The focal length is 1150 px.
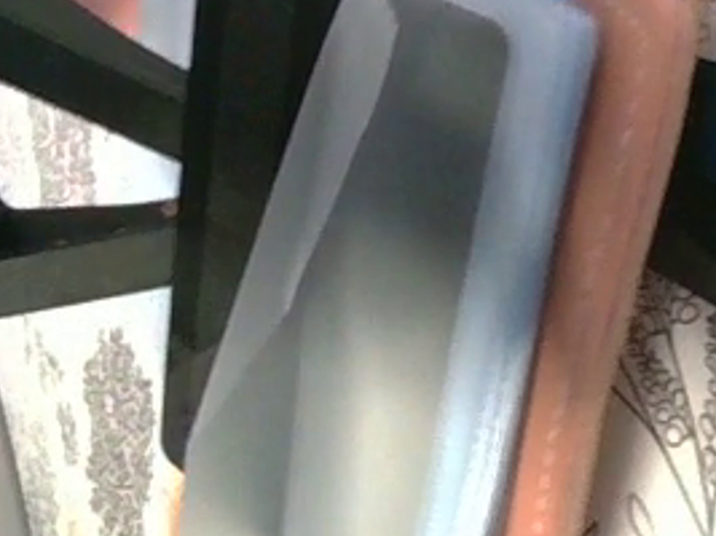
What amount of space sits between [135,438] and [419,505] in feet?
0.502

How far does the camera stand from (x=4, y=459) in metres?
0.413

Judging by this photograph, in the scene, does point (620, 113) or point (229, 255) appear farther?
point (229, 255)

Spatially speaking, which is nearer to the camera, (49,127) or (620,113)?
(620,113)

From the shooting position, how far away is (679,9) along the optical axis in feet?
0.330

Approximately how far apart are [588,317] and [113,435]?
20.3 cm

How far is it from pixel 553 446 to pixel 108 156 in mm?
190

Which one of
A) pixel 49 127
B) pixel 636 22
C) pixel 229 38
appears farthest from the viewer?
pixel 49 127

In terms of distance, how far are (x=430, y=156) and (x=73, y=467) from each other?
23.4 cm

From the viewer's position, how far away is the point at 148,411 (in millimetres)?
269

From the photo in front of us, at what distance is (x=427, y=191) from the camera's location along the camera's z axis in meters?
0.123

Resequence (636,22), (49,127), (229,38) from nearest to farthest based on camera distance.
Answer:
(636,22) < (229,38) < (49,127)

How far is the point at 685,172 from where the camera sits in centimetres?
11.0

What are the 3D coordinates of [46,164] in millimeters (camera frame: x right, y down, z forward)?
(-84, -29, 338)

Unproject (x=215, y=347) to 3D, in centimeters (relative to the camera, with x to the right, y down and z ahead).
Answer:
(-1.8, 1.0, 16.0)

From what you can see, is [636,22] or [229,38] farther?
[229,38]

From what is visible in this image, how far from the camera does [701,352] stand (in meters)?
0.111

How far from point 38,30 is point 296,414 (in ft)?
0.206

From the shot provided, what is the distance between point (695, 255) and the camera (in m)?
0.110

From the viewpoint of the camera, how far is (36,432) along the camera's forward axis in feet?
1.204

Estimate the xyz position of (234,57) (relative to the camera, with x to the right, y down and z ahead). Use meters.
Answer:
(-0.014, -0.025, 0.142)

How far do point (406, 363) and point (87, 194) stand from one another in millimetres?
188

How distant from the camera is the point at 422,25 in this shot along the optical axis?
0.119 m
